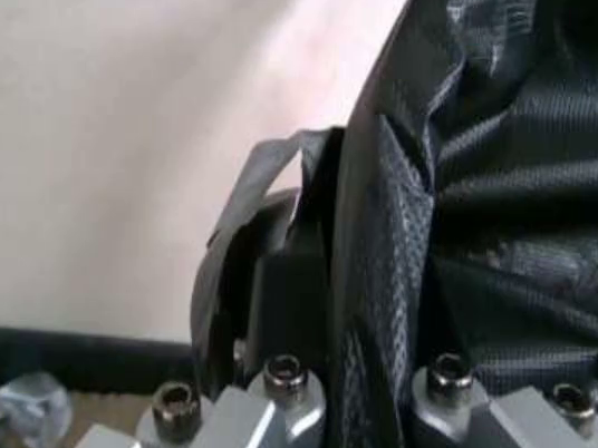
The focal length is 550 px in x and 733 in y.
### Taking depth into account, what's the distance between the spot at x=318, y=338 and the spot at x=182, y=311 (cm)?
38.9 centimeters

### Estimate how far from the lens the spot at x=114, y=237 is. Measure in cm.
40.9 centimeters

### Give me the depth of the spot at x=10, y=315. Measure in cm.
41.8 centimeters

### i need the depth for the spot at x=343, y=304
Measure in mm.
106 millimeters

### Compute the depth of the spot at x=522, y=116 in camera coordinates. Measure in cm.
15.3 centimeters

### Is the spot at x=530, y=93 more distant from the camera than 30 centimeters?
no

